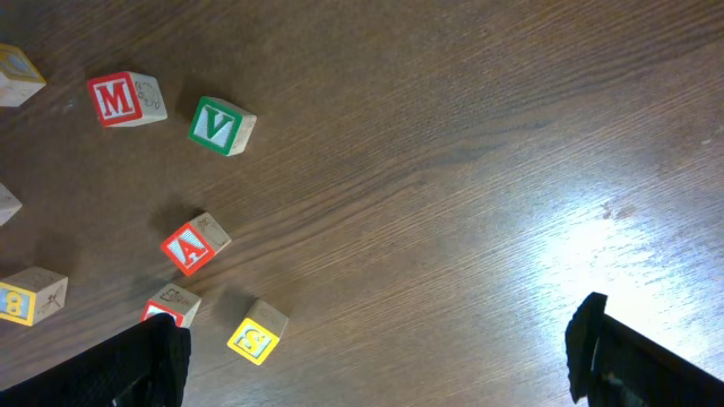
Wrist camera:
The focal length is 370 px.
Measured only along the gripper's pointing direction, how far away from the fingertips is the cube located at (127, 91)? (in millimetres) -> 172 mm.
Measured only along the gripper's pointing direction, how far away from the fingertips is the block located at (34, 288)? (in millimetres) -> 151 mm.
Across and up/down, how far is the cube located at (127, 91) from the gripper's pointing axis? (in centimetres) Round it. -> To center the cube located at (127, 91) on the tool axis, the gripper moves 15 cm to the left and 4 cm up.
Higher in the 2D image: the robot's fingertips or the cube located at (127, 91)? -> The cube located at (127, 91) is higher in the 2D image.
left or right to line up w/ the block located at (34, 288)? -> Confirmed: left.
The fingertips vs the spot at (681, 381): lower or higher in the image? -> In the image, the fingertips appear higher than the spot at (681, 381).
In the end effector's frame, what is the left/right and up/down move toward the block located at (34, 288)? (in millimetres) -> Move the gripper 248 mm to the left and 103 mm down.
